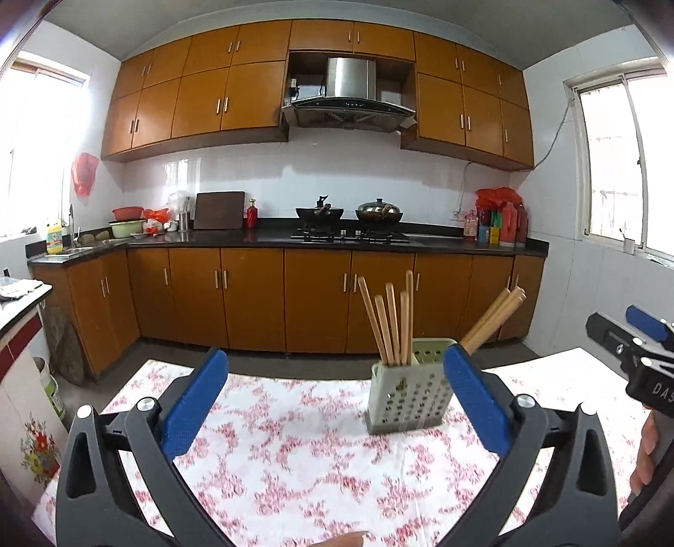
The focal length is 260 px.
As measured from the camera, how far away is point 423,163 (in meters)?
1.86

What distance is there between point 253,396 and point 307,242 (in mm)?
1070

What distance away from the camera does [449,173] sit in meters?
1.89

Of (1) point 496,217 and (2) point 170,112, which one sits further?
(1) point 496,217

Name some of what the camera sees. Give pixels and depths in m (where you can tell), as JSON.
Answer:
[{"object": "low cabinet", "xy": [21, 337]}, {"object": "floral tablecloth", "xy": [295, 455], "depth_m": 0.296}, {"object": "pale green perforated utensil holder", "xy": [407, 389], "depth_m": 0.317}]

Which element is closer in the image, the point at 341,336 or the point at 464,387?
the point at 464,387

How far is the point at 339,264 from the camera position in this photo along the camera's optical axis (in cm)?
144.2

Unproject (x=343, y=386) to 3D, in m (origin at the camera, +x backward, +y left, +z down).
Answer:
(-0.456, -0.014, 0.213)

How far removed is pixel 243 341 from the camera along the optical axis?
4.999 ft

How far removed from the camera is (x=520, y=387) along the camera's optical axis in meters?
0.42

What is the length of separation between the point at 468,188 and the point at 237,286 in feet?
6.37

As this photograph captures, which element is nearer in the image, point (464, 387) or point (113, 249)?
point (464, 387)

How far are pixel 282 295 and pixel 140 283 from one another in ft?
3.28

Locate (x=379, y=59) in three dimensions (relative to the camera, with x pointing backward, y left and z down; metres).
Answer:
(-1.344, -0.302, -1.507)

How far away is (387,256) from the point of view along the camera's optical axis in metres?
1.45

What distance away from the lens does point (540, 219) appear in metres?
1.57

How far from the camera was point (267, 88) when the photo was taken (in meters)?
1.32

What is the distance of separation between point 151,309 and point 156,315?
61 millimetres
